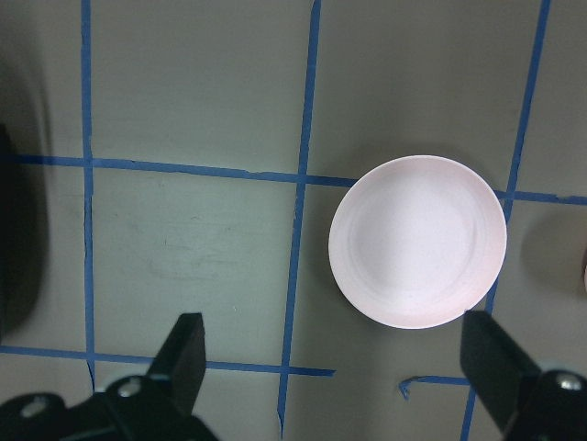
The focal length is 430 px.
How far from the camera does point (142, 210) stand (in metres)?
0.485

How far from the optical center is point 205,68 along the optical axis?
1.496 feet

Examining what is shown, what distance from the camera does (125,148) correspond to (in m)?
0.471

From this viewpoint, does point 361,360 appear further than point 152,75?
Yes

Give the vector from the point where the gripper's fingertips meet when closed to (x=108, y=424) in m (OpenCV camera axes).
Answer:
(-0.052, 0.005, -0.068)

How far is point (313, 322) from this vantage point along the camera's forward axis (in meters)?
0.515

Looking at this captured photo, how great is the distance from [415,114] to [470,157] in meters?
0.079

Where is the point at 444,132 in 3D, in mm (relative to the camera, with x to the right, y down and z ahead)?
(158, -95, 473)

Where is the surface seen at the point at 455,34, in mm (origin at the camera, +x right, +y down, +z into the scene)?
(163, -195, 453)

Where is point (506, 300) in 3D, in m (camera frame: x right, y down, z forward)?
(0.246, 0.098, 0.513)

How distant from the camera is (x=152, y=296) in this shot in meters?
0.506

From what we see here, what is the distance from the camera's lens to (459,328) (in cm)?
51.9

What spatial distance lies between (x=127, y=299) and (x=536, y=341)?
1.630 feet

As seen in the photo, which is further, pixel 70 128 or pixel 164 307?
pixel 164 307

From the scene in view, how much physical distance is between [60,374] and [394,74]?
1.733 feet

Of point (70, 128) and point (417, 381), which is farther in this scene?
point (417, 381)

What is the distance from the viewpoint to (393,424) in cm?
54.4

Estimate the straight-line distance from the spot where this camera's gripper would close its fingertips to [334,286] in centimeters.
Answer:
35.1

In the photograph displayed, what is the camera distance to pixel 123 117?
1.524ft

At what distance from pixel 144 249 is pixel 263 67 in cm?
24.4

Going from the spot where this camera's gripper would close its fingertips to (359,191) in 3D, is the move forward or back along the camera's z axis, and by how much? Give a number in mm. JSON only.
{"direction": "forward", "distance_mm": 304}

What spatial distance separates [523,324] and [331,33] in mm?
407

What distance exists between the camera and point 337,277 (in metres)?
0.477

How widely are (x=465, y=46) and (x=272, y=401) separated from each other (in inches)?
18.42

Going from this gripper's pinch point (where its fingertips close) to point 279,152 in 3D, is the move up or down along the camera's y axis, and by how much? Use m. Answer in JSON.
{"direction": "up", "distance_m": 0.113}
